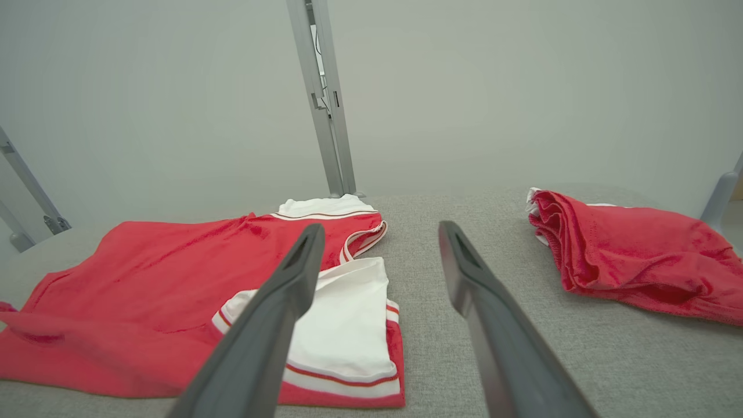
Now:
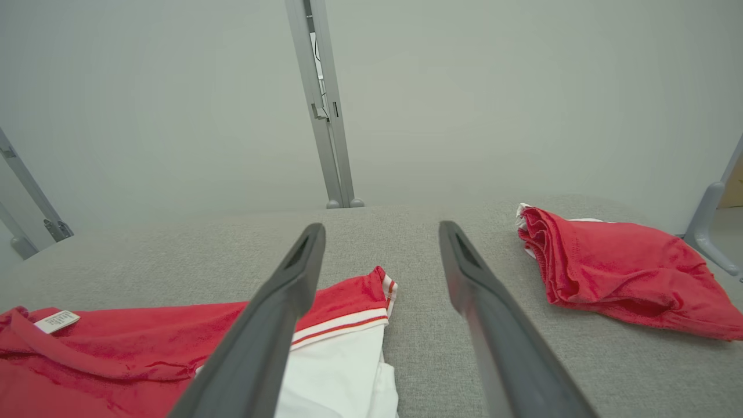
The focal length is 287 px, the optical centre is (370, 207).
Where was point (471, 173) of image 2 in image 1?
[476, 164]
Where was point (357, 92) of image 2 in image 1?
[358, 81]
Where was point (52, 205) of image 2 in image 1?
[51, 201]
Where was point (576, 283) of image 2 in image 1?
[595, 268]
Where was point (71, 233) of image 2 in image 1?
[68, 227]
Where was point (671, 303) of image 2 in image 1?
[699, 288]
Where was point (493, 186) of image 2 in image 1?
[498, 177]
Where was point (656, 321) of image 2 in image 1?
[682, 308]
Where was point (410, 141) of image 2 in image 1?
[413, 131]
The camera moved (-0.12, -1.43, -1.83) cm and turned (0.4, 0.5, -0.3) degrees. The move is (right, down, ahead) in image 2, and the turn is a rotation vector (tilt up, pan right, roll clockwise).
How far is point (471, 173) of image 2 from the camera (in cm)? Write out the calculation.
Same point in image 1: (476, 164)
Lens distortion: small
With the camera's turn undone = (476, 164) rotated by (-0.4, -0.5, 0.3) degrees = (473, 167)
Parallax in y = 167 - 173 = -6 px, too small to triangulate
Estimated depth ≈ 73.2 cm
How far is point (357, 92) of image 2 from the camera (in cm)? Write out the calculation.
Same point in image 1: (358, 81)
Lens distortion: small
With the camera's turn undone = (358, 81) rotated by (-0.4, -0.5, 0.3) degrees = (356, 83)
Parallax in y = 83 - 92 = -9 px, too small to triangulate
Estimated depth ≈ 66.6 cm
